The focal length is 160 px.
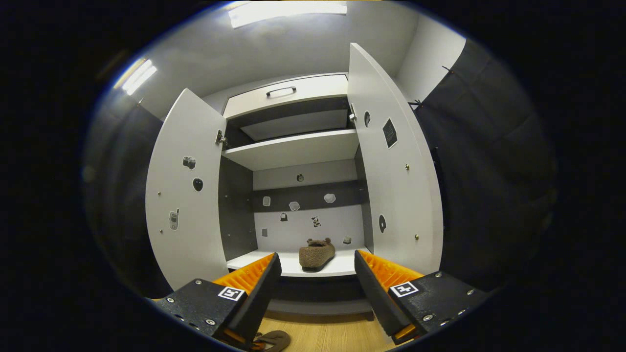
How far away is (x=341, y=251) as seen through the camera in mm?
564

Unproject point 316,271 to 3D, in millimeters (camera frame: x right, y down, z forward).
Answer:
(8, 293, 370)

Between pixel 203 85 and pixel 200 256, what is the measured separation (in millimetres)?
2619

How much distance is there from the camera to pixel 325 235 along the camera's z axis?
64.6 cm

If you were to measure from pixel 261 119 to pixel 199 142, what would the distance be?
11.48 inches

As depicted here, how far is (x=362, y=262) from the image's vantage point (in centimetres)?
12.2

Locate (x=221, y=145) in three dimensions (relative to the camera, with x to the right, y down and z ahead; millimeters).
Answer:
(-341, -143, 496)

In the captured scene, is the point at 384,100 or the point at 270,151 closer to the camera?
the point at 384,100

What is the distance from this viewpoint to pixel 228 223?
1.591ft

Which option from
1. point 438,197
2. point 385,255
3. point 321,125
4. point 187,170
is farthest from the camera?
point 321,125

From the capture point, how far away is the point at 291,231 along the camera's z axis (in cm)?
66.4

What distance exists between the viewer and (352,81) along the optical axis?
1.109ft

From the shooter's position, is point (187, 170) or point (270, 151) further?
point (270, 151)

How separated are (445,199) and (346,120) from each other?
801 mm

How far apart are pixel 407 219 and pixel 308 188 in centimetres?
54.2

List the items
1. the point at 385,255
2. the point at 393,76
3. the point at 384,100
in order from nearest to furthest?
the point at 384,100
the point at 385,255
the point at 393,76

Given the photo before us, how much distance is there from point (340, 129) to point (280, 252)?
712 mm

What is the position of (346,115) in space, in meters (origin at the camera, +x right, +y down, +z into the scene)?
(0.142, -0.312, 0.608)

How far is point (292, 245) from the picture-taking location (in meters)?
0.649

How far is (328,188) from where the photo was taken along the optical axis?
2.267 feet

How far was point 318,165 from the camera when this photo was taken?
721 mm

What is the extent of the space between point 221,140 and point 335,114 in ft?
1.534

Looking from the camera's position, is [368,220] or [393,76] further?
[393,76]
